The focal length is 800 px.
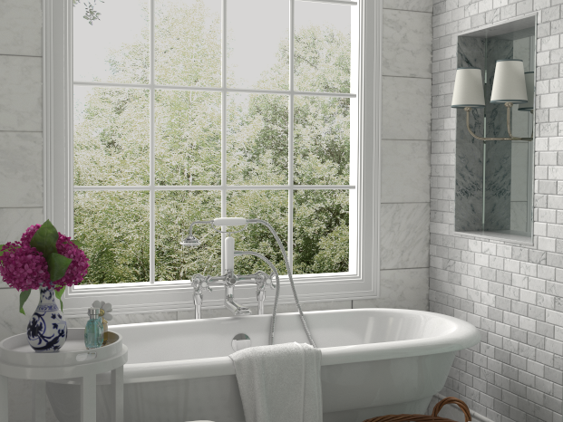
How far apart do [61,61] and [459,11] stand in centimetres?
212

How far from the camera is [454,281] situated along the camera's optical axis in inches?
176

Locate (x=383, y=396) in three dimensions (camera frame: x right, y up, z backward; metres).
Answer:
(0.45, -0.81, -3.52)

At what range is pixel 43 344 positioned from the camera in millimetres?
2818

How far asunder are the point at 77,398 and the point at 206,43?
6760 millimetres

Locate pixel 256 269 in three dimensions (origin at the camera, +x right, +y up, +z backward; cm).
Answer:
(-30, -70, -975)

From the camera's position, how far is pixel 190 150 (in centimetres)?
940

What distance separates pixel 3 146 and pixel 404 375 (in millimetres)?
2165

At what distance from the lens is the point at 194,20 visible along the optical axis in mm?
9322

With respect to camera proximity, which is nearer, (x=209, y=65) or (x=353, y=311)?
(x=353, y=311)

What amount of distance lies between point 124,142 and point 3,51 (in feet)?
17.4

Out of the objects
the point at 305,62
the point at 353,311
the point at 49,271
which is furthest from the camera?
the point at 305,62

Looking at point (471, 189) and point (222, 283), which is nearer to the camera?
point (222, 283)

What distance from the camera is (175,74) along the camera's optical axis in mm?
9290

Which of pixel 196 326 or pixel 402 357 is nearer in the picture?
pixel 402 357

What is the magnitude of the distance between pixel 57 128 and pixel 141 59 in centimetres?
536

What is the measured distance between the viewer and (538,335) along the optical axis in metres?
3.77

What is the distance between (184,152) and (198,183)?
1.29 feet

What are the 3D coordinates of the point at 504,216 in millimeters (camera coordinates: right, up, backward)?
(1213, -32, -4312)

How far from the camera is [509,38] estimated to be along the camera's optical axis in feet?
13.9

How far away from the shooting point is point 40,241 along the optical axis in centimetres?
281

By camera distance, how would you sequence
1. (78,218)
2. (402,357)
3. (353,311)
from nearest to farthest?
(402,357), (353,311), (78,218)

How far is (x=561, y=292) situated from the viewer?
360cm
